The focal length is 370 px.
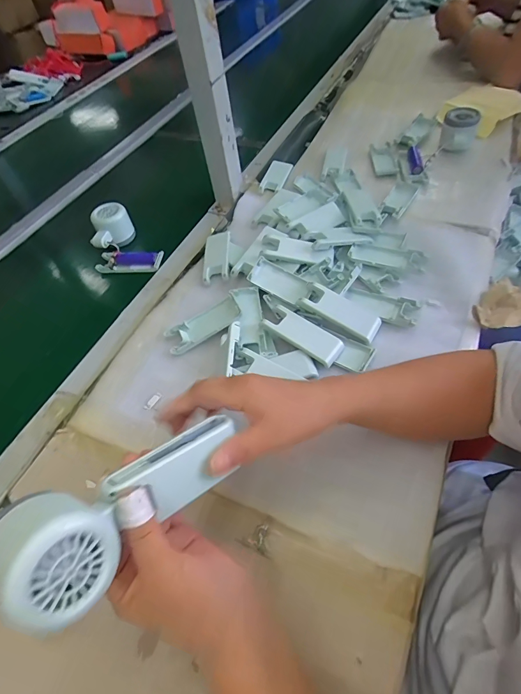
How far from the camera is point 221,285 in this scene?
52.2cm

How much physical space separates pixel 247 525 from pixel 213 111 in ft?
1.763

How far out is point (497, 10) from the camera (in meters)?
0.885

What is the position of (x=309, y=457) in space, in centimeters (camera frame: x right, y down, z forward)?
(5.2, 11.5, 38.8)

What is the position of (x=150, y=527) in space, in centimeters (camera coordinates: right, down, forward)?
(-6.7, 10.9, 22.4)

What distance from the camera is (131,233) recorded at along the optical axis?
62.4cm

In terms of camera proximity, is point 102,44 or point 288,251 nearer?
point 288,251

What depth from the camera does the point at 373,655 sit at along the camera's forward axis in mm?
292

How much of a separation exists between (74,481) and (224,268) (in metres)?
0.322

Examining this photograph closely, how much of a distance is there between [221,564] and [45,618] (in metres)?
0.104

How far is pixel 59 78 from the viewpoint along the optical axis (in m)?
1.176

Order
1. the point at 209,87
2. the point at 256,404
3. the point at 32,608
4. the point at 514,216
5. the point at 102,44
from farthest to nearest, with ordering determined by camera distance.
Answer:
the point at 102,44, the point at 514,216, the point at 209,87, the point at 256,404, the point at 32,608

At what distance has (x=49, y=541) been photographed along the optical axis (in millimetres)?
185

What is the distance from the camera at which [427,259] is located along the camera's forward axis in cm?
49.9

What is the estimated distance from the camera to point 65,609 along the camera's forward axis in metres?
0.189

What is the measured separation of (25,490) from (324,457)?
0.318 m

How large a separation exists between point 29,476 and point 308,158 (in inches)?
27.63

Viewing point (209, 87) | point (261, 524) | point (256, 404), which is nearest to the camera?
point (256, 404)

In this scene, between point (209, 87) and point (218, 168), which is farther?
point (218, 168)

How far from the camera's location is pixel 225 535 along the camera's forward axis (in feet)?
1.165

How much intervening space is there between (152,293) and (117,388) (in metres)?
0.168

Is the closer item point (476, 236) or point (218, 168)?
point (476, 236)

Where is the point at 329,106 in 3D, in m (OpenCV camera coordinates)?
(0.159, -0.552, 0.853)
